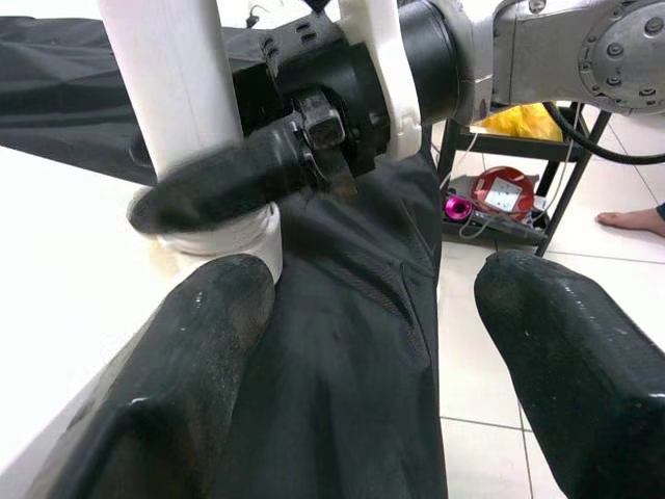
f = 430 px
From where the picture was taken, point <380, 45> is about 14.1 centimetres away.
In this image, the depth of point <578, 314> is roughly 6.7 centimetres.
The distance from the camera to point <145, 77> is 14.4 centimetres.
